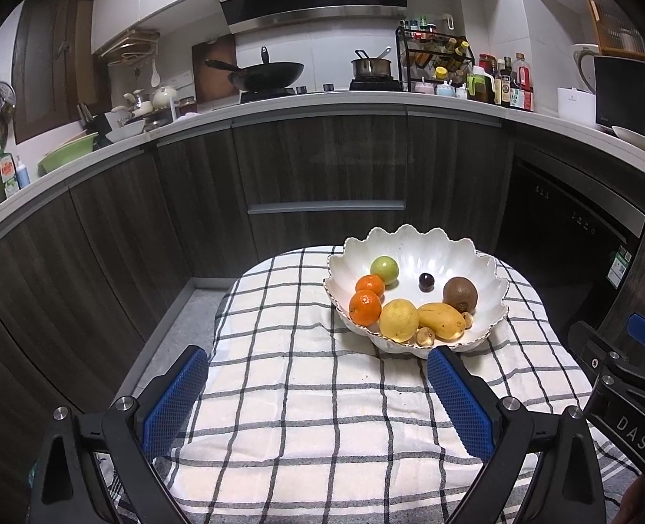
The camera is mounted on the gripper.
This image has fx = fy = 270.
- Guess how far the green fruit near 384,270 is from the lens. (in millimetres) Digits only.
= 431
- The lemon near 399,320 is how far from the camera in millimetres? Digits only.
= 325
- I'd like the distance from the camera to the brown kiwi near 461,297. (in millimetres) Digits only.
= 352
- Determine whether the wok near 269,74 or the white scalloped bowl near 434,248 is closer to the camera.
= white scalloped bowl
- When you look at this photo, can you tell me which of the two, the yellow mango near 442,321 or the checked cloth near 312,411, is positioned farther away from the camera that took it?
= yellow mango
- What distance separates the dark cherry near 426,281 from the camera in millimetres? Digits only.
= 425
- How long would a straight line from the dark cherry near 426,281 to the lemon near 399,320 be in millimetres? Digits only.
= 133
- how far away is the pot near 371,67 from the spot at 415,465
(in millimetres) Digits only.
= 1189
